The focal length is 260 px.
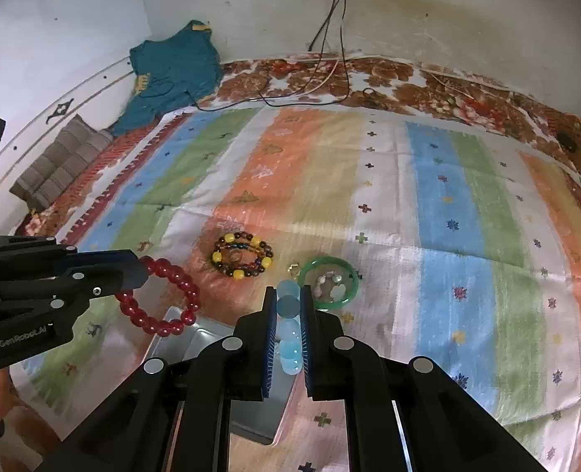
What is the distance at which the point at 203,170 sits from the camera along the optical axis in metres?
0.479

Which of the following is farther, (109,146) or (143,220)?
(109,146)

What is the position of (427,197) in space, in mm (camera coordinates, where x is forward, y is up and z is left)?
(374, 64, -226)

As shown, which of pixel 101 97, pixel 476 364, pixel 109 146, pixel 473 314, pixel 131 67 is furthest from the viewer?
pixel 131 67

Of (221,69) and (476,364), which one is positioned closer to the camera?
(476,364)

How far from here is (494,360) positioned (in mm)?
202

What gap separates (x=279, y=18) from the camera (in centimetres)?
71.1

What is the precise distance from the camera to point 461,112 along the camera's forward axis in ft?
1.838

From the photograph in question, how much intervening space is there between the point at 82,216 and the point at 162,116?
44.4cm

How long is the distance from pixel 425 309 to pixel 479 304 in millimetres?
82

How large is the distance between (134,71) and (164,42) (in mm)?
188

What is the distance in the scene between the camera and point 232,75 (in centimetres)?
81.0

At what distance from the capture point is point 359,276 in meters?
0.303

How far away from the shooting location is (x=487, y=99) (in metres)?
0.549

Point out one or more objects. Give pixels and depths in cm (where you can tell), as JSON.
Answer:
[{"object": "teal garment", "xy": [173, 68], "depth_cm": 76.8}, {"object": "striped cloth", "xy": [438, 221], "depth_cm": 34.0}, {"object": "green bangle", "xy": [329, 281]}, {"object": "multicoloured bead bracelet", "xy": [242, 256]}, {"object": "small gold-toned ring", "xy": [293, 269]}, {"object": "metal tray", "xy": [177, 341], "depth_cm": 24.2}]

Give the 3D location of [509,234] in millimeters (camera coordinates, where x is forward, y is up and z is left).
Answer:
(307, 2, -364)

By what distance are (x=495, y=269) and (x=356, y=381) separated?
34.6 centimetres

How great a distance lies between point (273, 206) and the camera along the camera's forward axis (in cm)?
39.5
